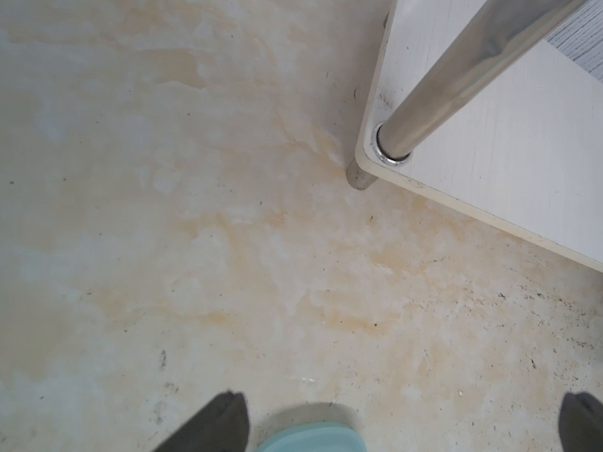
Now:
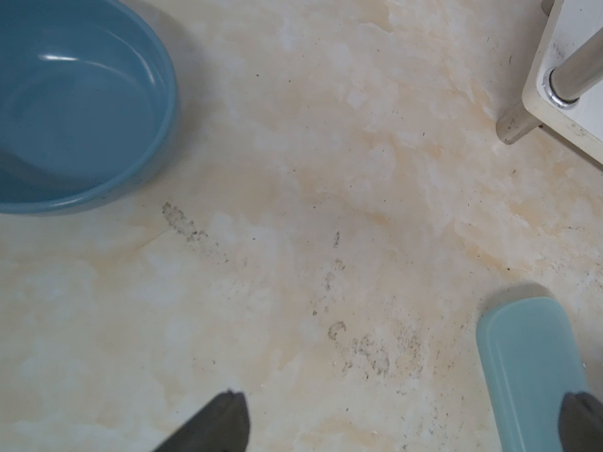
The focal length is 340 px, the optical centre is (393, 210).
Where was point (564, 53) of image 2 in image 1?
[392, 103]
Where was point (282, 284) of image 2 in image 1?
[92, 440]
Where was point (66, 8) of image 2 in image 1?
out of view
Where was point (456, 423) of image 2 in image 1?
out of view
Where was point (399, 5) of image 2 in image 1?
[211, 52]
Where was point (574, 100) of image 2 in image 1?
[406, 156]
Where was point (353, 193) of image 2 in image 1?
[177, 298]
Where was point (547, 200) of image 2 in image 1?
[408, 238]
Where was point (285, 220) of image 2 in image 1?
[85, 361]
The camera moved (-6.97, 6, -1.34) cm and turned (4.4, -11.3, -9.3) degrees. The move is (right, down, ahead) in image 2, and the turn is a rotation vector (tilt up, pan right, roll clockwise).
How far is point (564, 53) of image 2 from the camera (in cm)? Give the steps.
In image 1: (392, 103)
Lens distortion: small, but non-square pixels can throw off triangulation
Depth by eye ≈ 24.9 cm
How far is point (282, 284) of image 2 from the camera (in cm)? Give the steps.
In image 1: (92, 440)
Lens distortion: small, but non-square pixels can throw off triangulation
Depth by eye ≈ 21.4 cm
